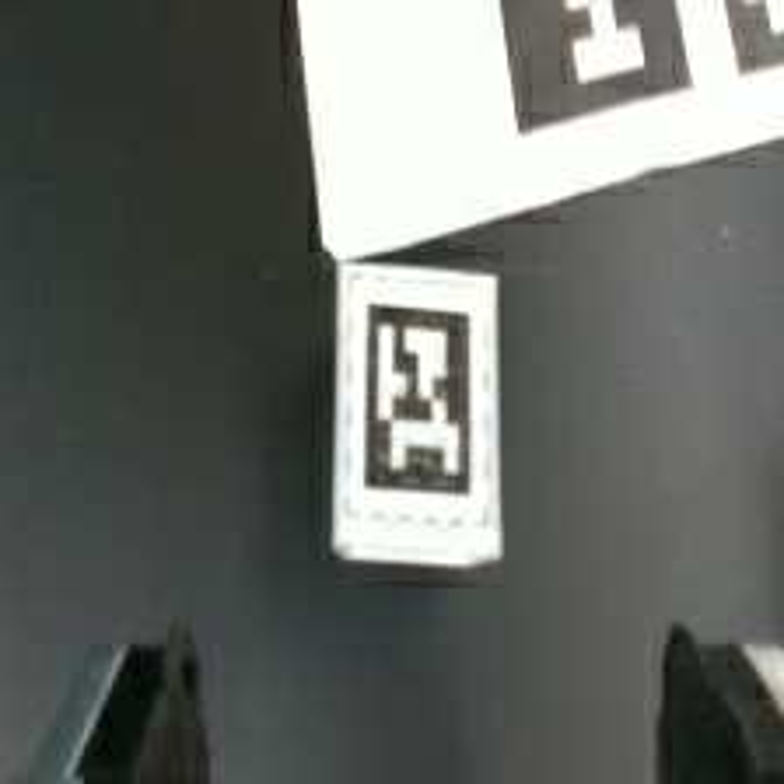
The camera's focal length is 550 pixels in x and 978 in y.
Find the true width of the square tag at 418,470. Round it. 3 centimetres.
Compute the depth of the square tag at 418,470 in camera coordinates. Round it. 10 centimetres.
